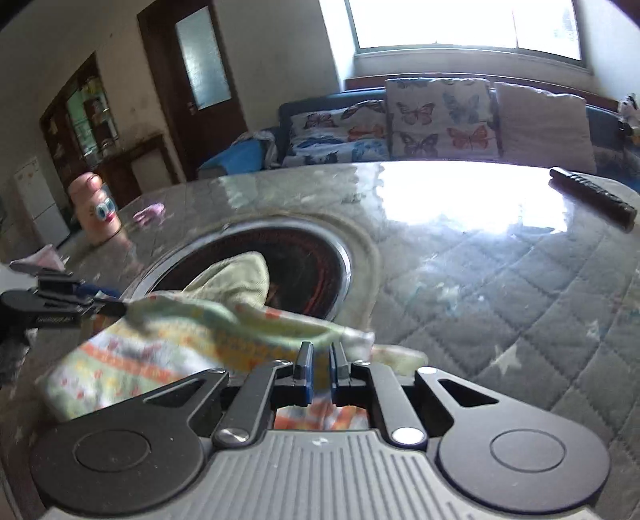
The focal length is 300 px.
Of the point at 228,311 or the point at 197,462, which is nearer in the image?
the point at 197,462

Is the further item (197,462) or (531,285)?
(531,285)

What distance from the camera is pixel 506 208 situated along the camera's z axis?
304 mm

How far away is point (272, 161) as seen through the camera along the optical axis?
167.4 centimetres

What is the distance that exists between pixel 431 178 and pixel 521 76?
2.31m

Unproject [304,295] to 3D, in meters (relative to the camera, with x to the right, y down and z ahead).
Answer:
(-0.013, 0.015, 0.260)

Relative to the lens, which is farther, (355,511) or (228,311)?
(228,311)

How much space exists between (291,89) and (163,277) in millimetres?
1908

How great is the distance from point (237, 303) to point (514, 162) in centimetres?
166.3

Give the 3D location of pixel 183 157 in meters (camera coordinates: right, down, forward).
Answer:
(-1.299, -1.149, 2.463)

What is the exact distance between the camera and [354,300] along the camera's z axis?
0.24 metres

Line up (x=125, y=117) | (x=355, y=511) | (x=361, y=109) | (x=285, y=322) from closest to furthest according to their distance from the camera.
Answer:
(x=355, y=511) → (x=285, y=322) → (x=361, y=109) → (x=125, y=117)

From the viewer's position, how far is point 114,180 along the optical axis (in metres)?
2.40

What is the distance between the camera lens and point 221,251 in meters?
0.36

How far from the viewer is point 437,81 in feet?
4.16

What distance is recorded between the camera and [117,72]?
1922 mm

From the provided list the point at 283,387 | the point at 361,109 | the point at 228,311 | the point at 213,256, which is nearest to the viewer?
the point at 283,387

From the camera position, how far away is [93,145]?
3097 millimetres

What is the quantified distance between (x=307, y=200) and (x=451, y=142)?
4.383ft

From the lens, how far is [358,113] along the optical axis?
5.030 ft

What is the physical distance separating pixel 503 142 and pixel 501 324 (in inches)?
62.99

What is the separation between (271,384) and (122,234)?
59.7 centimetres

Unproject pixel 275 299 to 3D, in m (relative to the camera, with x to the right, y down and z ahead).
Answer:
(-0.040, 0.019, 0.263)
